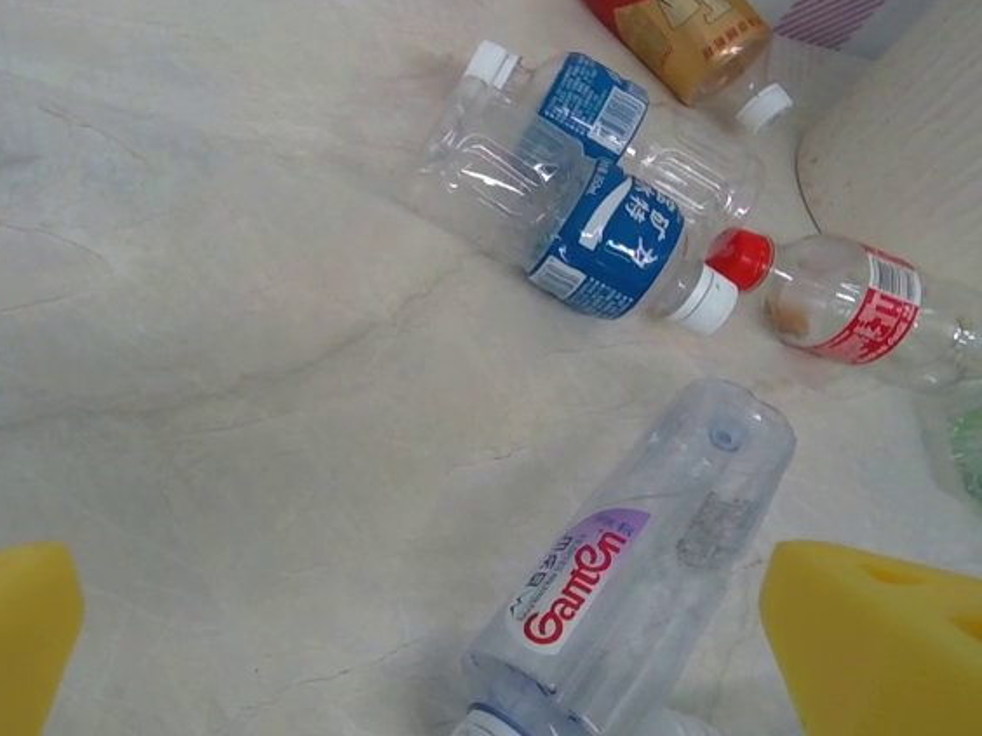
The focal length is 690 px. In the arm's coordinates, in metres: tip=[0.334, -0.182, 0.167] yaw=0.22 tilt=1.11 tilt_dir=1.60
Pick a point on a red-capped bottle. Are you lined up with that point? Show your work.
Red-capped bottle: at (848, 301)
Going straight down, the gripper lands at: (244, 699)
Error right in the image ≈ 0.263 m
Error up in the image ≈ 0.176 m
Image right, in the arm's axes = (cos(yaw), sin(yaw)) = (cos(0.22), sin(0.22)) = (0.976, 0.218)
Image up, in the arm's axes = (-sin(yaw), cos(yaw)) = (-0.218, 0.976)
Move = error right × image right + error up × image up = 0.263 × (0.976, 0.218) + 0.176 × (-0.218, 0.976) = (0.218, 0.229) m
Goal = tip + move = (0.334, -0.182) + (0.218, 0.229) = (0.552, 0.047) m
Length of the move = √(0.218² + 0.229²) = 0.316 m
Lined up (within 0.02 m)? 0.316 ≥ 0.02, so no
